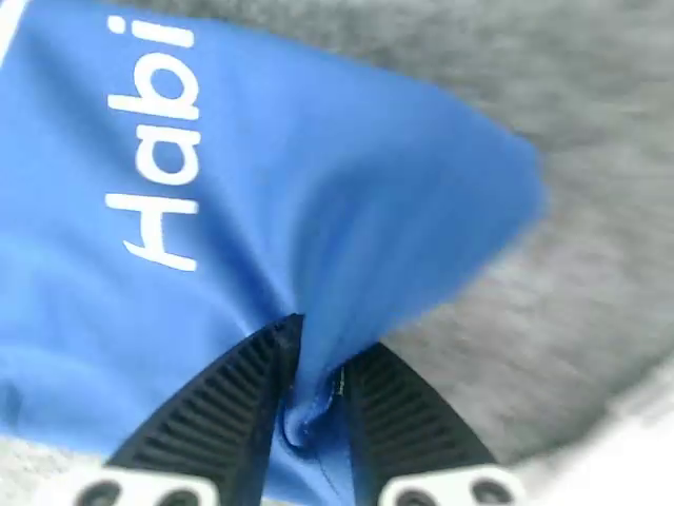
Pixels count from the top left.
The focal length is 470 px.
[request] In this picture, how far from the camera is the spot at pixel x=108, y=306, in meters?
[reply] Maybe 0.136 m.
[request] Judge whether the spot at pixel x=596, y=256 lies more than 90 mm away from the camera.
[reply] yes
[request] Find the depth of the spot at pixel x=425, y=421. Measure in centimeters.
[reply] Its depth is about 9.3 cm.
